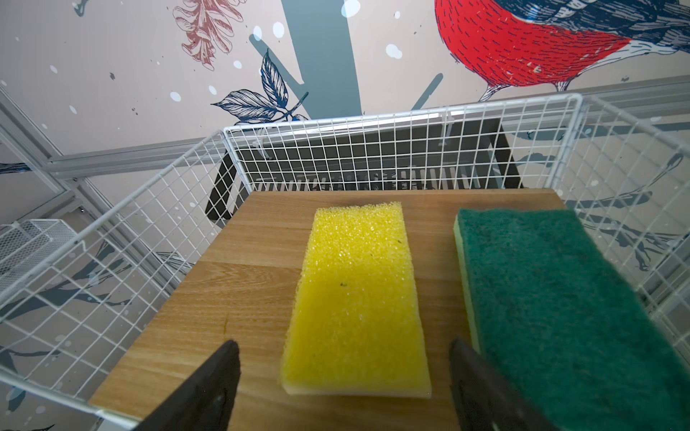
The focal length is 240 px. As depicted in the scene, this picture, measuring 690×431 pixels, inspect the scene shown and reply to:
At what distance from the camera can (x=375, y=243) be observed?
0.16 meters

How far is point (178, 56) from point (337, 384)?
471 mm

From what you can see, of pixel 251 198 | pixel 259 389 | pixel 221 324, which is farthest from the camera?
pixel 251 198

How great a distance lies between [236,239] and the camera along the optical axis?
217 millimetres

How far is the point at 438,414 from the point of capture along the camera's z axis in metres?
0.11

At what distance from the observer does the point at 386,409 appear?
4.42 inches

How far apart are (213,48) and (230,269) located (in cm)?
33.9

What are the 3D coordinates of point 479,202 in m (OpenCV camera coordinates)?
(0.114, -0.008, 0.204)

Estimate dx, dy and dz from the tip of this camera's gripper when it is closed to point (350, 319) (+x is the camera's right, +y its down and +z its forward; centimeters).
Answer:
(0.4, 0.1, 3.0)

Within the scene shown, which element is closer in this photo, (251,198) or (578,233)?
(578,233)

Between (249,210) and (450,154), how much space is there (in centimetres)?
26.9

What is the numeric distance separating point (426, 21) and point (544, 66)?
0.17 metres

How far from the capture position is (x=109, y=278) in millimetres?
596

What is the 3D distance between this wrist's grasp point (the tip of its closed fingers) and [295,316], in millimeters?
44

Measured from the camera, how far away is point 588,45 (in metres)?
0.30

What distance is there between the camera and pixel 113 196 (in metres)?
0.56

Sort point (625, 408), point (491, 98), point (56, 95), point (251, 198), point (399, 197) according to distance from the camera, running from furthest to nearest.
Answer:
point (56, 95) > point (491, 98) > point (251, 198) > point (399, 197) > point (625, 408)

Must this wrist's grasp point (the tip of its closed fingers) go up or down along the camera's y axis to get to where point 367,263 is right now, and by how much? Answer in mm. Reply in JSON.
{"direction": "up", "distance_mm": 21}

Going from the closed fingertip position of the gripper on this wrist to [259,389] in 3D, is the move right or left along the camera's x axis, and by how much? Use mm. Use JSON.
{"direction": "left", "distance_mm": 43}

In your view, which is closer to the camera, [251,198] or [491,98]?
[251,198]

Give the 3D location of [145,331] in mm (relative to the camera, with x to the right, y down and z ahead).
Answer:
(-133, 75, 162)

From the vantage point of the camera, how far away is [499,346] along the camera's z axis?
0.348 ft

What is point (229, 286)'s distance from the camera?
0.18 metres

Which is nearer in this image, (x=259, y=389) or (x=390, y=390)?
(x=390, y=390)

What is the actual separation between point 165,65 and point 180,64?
0.087 ft

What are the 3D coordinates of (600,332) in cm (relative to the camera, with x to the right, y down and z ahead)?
(10.9, 4.8, 10.3)

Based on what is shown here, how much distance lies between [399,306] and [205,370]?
3.45 inches
